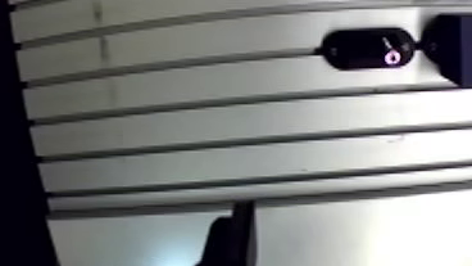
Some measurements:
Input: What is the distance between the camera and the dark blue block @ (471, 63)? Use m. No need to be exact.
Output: 0.48m.
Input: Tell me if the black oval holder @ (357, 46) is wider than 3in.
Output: No.
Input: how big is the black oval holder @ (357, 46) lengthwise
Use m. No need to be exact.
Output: 0.12m.
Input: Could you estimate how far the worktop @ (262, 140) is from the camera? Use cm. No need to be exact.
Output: 59cm.
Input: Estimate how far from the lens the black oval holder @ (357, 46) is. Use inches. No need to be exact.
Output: 21in.
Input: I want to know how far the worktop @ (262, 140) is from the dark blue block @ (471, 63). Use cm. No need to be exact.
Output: 26cm.
